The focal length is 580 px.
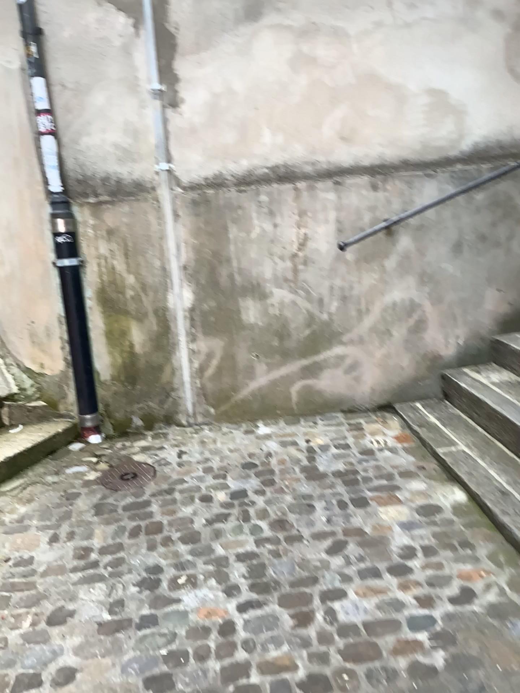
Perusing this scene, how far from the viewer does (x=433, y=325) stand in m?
3.27

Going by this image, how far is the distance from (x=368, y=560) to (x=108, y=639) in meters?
0.91

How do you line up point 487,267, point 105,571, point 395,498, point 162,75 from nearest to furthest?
point 105,571
point 395,498
point 162,75
point 487,267

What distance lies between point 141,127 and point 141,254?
2.16ft

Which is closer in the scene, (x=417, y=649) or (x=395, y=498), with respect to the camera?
(x=417, y=649)

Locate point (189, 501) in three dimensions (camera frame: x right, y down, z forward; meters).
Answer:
(-0.30, 0.69, 2.47)

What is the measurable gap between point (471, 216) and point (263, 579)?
2.24 meters

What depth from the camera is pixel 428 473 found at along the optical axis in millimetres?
2561

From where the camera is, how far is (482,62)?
3096 mm

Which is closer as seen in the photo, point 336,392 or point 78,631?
point 78,631

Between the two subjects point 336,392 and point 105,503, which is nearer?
point 105,503

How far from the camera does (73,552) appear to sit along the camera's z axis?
86.3 inches

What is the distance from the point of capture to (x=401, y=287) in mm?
3225

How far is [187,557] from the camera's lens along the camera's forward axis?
2.13 m

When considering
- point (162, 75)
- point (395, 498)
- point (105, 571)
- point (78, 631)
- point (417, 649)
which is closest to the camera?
point (417, 649)

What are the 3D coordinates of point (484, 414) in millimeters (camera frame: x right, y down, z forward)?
(1095, 365, 2797)

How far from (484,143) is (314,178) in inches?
37.7

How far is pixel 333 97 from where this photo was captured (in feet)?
10.1

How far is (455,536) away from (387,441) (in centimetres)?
76

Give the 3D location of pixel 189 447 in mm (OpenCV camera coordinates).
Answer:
(-357, 555, 2973)

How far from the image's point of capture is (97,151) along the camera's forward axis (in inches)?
119

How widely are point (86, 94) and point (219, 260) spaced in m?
1.09

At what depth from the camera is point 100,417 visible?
319 cm
